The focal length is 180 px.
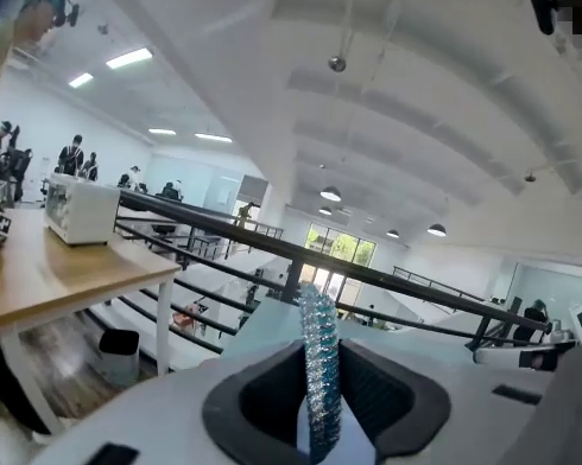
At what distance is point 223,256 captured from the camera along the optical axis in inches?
147.37

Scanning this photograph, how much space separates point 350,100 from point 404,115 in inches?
41.25

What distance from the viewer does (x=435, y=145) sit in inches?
114.55

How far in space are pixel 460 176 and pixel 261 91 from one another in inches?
182.34

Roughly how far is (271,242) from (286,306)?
31.4 cm

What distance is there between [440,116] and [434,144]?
0.739 meters

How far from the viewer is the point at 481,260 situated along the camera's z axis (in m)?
3.244

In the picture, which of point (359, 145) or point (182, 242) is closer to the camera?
point (182, 242)

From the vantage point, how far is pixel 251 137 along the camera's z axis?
3.070 m

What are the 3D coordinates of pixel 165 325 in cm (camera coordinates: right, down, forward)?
(-69.6, 47.7, 81.8)

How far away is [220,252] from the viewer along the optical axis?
373.8 centimetres

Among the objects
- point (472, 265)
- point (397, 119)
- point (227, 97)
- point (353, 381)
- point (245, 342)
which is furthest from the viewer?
point (472, 265)

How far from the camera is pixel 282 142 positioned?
14.074ft

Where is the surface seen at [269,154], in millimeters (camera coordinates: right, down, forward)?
(-527, -1785, 4062)

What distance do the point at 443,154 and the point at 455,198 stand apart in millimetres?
1913

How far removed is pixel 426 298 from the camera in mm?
775

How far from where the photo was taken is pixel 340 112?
132.41 inches

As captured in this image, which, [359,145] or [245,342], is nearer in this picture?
[245,342]

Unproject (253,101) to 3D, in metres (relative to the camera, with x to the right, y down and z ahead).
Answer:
(-0.622, -2.021, 2.520)

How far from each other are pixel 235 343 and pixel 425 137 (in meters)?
4.391

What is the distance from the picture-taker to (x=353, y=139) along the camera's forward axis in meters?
3.992

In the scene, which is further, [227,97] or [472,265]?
[472,265]

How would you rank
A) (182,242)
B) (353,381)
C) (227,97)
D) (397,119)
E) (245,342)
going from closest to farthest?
1. (353,381)
2. (245,342)
3. (227,97)
4. (182,242)
5. (397,119)
